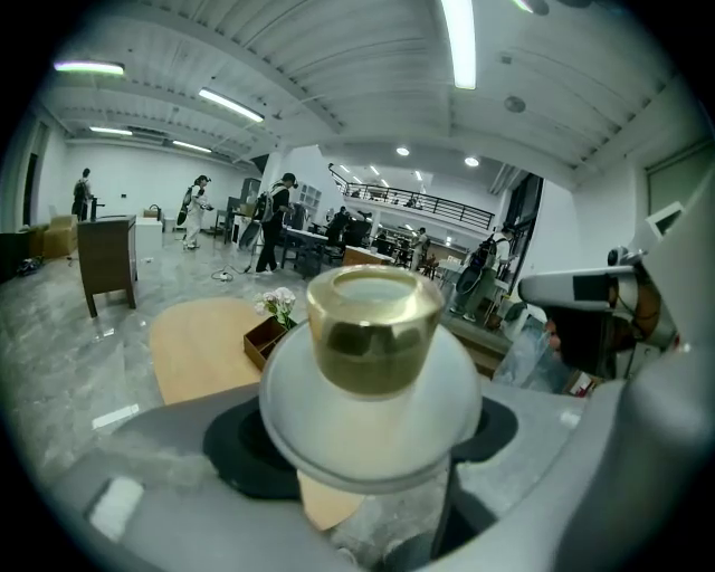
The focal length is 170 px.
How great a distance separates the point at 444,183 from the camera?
5744 mm

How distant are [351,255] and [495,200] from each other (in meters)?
6.778

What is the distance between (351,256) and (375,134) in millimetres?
1956

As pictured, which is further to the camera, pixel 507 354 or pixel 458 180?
pixel 458 180

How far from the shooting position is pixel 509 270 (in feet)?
10.818

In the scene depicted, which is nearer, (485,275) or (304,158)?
(485,275)

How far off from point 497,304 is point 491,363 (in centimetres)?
146.9

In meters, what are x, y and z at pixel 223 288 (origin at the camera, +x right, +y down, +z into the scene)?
(-1.561, -0.005, 1.625)

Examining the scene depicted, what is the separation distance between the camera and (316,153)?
387.9 cm

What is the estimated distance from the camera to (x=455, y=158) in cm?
441.9

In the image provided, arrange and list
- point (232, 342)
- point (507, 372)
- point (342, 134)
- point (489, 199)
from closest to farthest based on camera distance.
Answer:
1. point (232, 342)
2. point (507, 372)
3. point (342, 134)
4. point (489, 199)

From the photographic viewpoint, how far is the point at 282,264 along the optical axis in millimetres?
2884

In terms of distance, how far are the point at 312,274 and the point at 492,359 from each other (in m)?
2.938

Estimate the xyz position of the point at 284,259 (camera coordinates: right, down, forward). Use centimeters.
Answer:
(-138.9, -53.9, 290.3)

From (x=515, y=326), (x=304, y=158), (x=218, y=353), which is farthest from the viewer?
(x=304, y=158)

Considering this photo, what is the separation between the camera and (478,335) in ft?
6.161

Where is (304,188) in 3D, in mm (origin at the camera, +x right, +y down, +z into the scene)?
(-1551, -2803, 4143)

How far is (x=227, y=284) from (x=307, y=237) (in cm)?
134.2

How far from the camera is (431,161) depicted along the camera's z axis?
5084 millimetres

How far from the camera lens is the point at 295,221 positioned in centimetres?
343.4

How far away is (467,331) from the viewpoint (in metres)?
1.957

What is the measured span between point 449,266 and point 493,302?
3.434ft

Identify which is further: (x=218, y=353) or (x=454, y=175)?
(x=454, y=175)
